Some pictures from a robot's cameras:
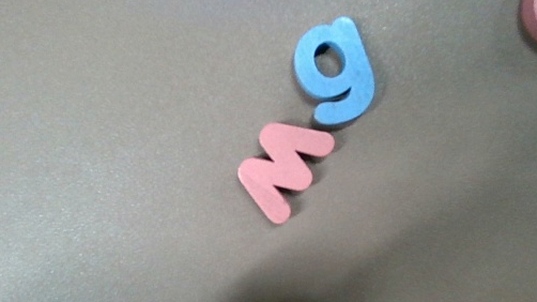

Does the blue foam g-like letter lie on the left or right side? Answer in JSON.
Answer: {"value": "right"}
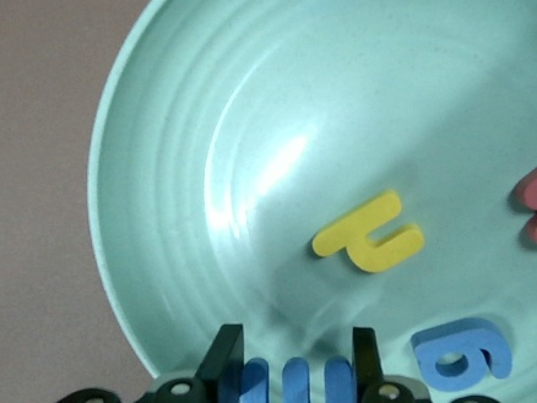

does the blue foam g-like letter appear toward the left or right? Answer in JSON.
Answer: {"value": "right"}
